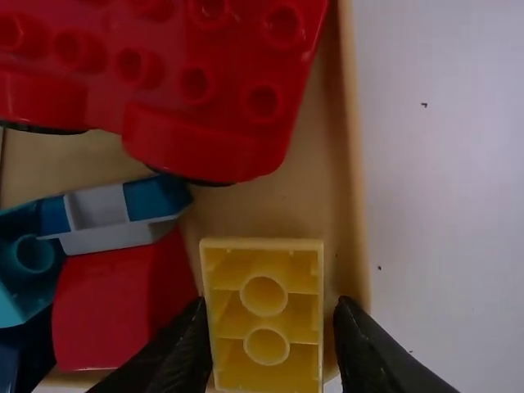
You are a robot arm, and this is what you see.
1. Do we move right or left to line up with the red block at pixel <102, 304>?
Left
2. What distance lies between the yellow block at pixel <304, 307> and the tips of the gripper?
1.3cm
